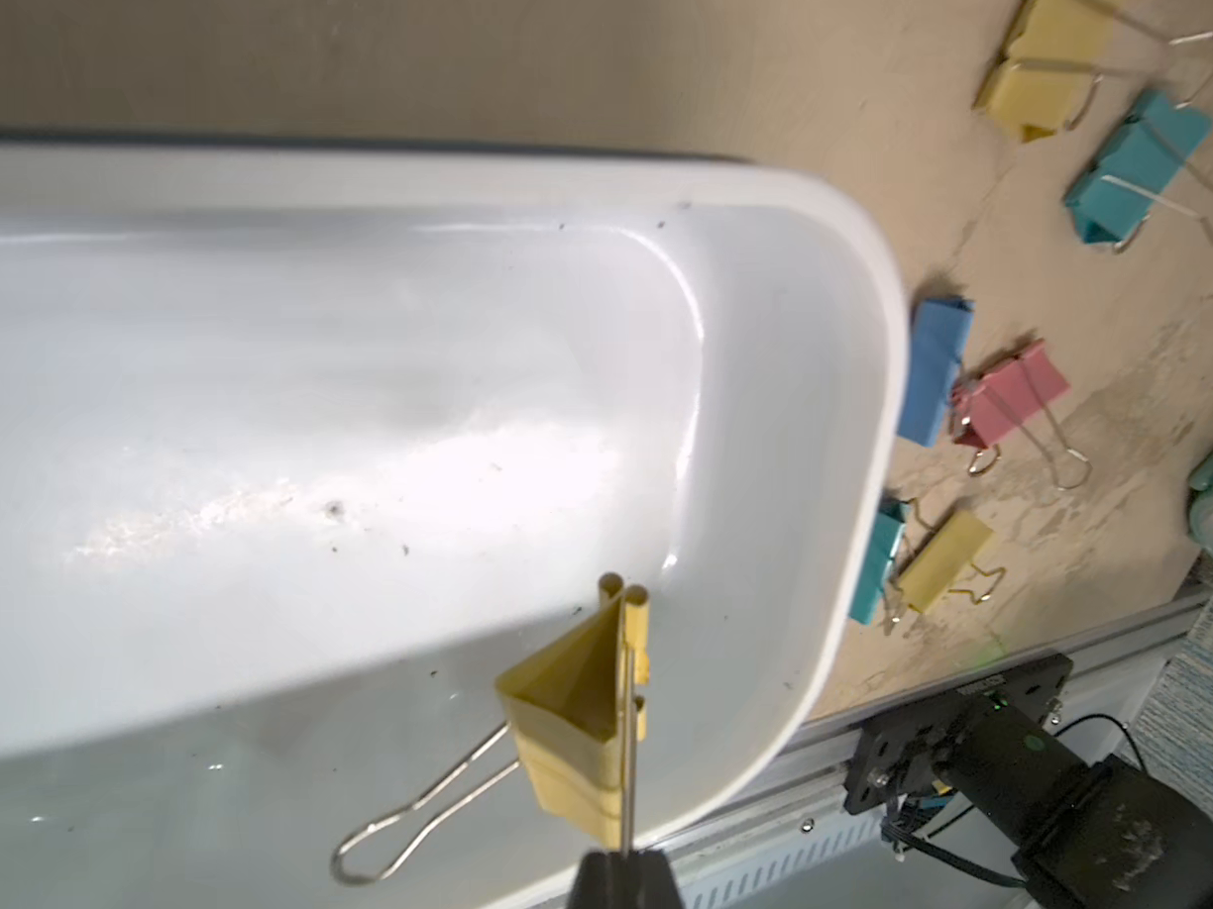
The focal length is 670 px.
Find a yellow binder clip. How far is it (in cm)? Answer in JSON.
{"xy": [572, 760], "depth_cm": 13.2}
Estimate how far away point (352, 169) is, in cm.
8.3
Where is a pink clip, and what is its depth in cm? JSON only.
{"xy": [994, 402], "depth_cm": 28.9}
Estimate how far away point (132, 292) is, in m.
0.129
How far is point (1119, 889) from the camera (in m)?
0.329
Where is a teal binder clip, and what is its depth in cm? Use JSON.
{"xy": [1127, 179], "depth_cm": 26.2}
